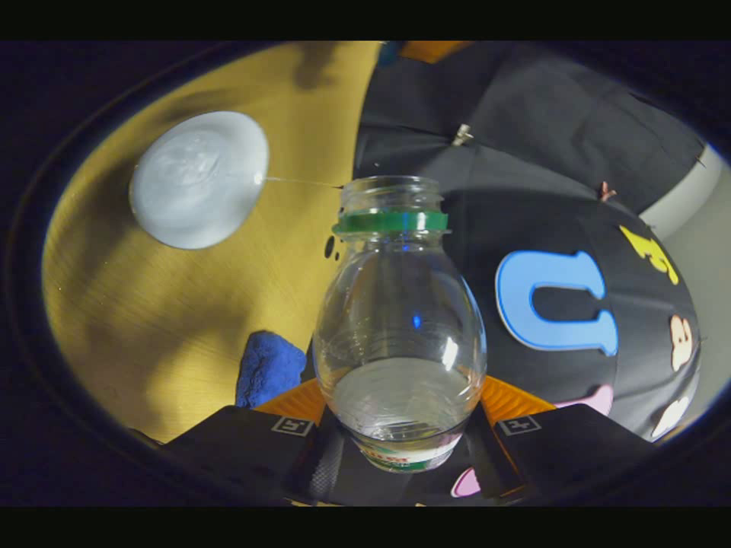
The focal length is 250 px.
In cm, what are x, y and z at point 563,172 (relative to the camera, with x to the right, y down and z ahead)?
(43.9, -27.6, 36.8)

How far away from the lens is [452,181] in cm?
46.2

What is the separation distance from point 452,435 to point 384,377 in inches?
1.93

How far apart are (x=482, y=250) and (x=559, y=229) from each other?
19.8 centimetres

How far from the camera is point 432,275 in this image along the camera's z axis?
75 mm

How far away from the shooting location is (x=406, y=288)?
0.244 feet

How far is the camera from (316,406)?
0.092 metres

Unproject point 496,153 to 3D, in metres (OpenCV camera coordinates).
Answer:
(0.282, -0.317, 0.425)

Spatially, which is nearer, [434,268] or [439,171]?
[434,268]

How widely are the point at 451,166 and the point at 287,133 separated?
39.0 centimetres

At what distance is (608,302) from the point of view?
0.340 meters

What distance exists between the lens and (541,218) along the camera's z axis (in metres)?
0.405

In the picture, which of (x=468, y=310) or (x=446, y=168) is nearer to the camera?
(x=468, y=310)

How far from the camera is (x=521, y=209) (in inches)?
16.31

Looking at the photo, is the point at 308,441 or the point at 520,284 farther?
the point at 520,284

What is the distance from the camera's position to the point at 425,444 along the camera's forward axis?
7.4cm

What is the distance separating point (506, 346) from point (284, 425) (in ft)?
1.452
